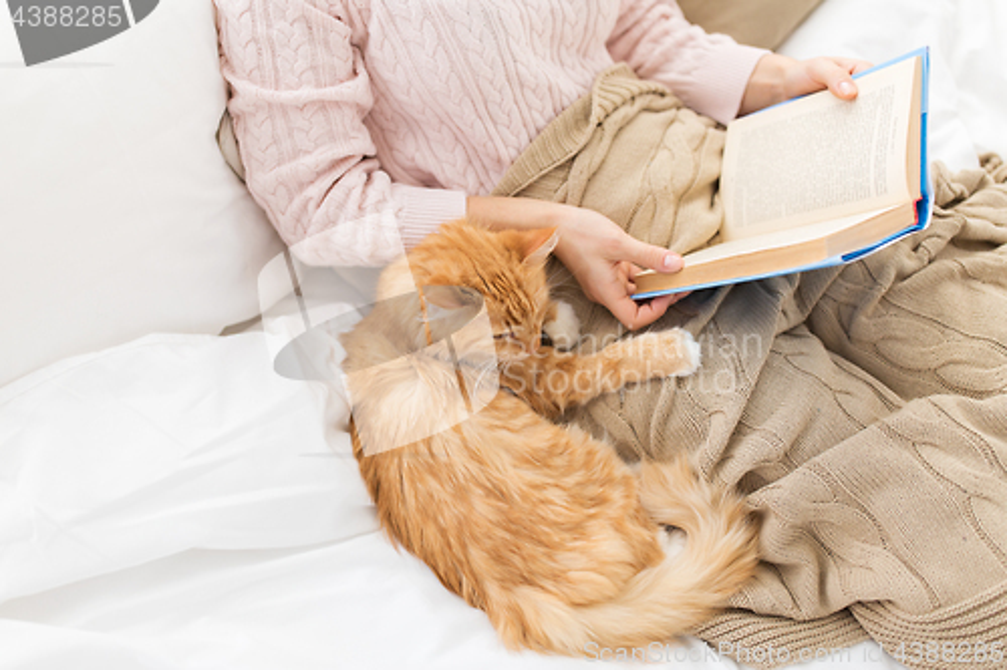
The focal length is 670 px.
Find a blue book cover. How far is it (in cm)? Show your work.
Position in the image: (862, 250)
Edges: (635, 298), (927, 131)
Size in the image = √((927 − 635)² + (298 − 131)²) = 336 px
True size ≈ 22.1 cm
Distance from the camera = focal length × true size / size in the image = 670 × 22.1 / 336 = 44.1 cm
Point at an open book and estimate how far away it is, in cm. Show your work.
Position in the image: (818, 182)
Edges: (633, 296), (927, 93)
Size in the image = √((927 − 633)² + (296 − 93)²) = 357 px
True size ≈ 25.9 cm
Distance from the camera = focal length × true size / size in the image = 670 × 25.9 / 357 = 48.6 cm
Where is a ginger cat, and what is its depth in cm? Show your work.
Position in the image: (528, 467)
Edges: (383, 274), (669, 636)
Size in the image = √((669 − 383)² + (636 − 274)²) = 461 px
True size ≈ 32.7 cm
Distance from the camera = focal length × true size / size in the image = 670 × 32.7 / 461 = 47.5 cm
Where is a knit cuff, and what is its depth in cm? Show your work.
Position in the image: (724, 79)
Edges: (701, 113), (744, 45)
Size in the image = √((744 − 701)² + (113 − 45)²) = 80 px
True size ≈ 7.4 cm
Distance from the camera = focal length × true size / size in the image = 670 × 7.4 / 80 = 62.0 cm
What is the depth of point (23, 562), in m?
0.383
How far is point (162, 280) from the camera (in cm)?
47.8
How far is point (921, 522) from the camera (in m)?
0.420
